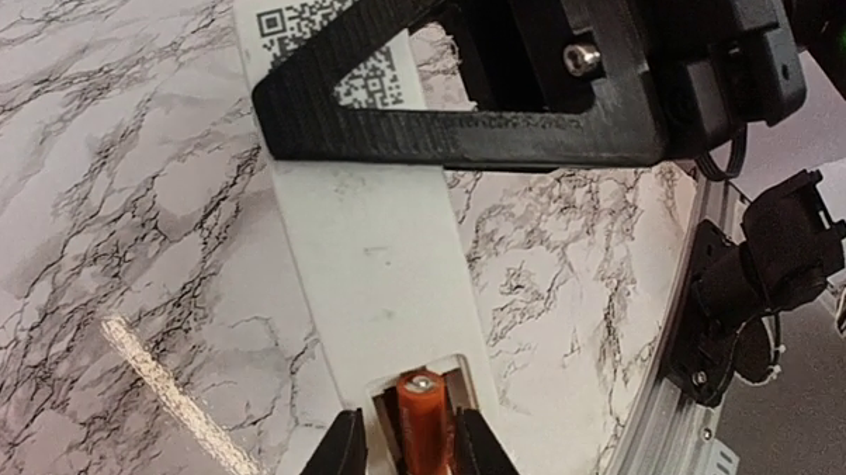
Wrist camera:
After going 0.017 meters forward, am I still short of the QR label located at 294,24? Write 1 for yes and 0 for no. 1
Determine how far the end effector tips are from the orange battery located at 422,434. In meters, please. 0.003
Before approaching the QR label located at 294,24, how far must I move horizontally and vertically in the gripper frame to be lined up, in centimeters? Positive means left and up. [2.3, 7.9]
